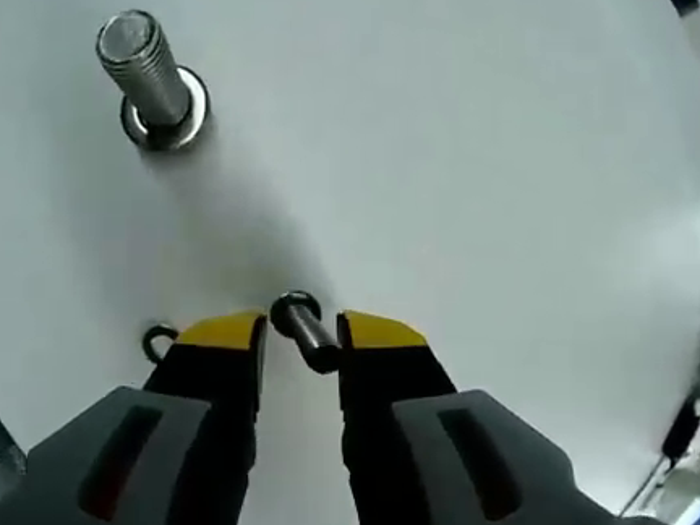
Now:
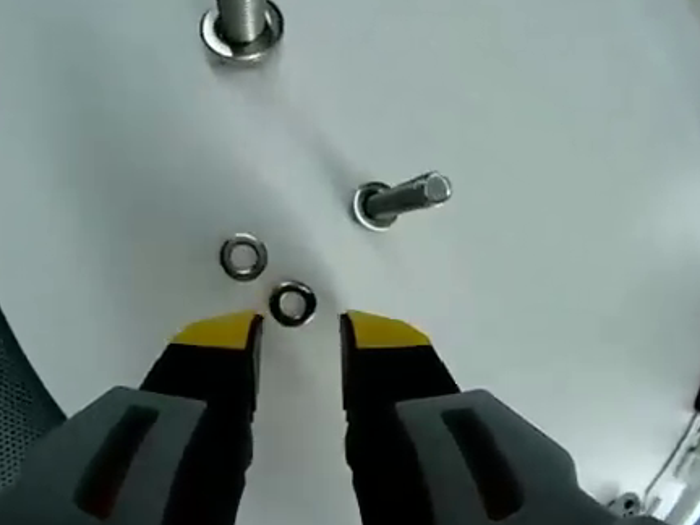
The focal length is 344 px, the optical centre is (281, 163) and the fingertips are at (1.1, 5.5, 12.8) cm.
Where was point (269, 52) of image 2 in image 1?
[199, 132]
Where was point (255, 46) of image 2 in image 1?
[180, 130]
